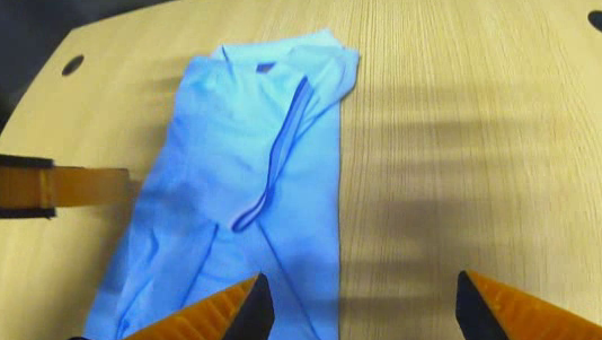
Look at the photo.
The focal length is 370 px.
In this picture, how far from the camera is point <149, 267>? Roughly 28.8cm
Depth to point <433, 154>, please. Roughly 29.1cm
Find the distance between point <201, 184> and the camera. Roughly 30.6cm
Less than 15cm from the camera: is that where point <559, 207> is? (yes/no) No
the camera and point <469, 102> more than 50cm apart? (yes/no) No
